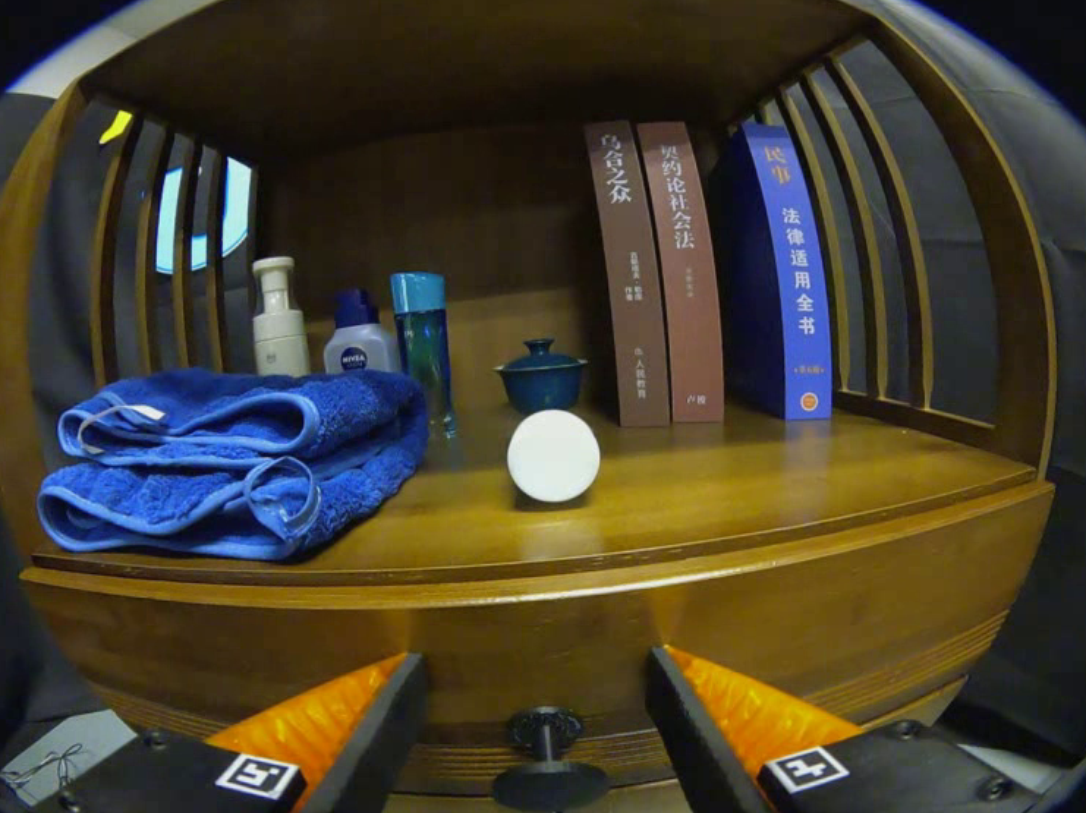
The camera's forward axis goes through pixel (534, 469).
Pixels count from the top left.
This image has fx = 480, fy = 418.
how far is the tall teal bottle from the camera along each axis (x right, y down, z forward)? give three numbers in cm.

(-8.6, -15.2, 31.7)

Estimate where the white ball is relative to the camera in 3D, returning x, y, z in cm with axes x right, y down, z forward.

(0.7, -1.1, 18.4)

